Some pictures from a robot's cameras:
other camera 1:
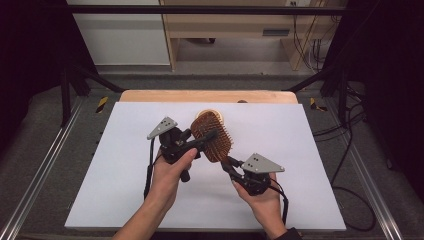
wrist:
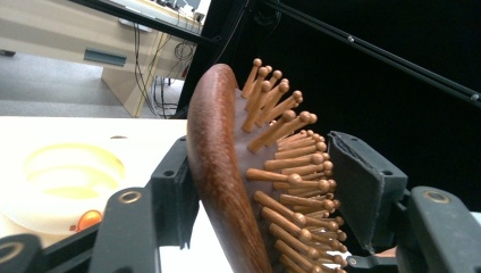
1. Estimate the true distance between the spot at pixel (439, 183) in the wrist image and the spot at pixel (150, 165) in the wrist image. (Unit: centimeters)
104.2
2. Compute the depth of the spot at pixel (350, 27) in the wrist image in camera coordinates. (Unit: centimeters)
108.6
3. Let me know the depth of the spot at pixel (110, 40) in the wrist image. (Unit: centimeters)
129.9
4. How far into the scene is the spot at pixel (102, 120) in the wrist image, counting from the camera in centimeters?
48.1
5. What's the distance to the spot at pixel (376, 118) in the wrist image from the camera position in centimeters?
104.7
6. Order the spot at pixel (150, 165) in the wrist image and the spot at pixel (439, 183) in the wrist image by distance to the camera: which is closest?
spot at pixel (150, 165) in the wrist image
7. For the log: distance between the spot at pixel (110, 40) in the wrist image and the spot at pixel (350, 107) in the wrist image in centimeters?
126.6
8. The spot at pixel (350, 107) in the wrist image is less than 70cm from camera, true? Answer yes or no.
no
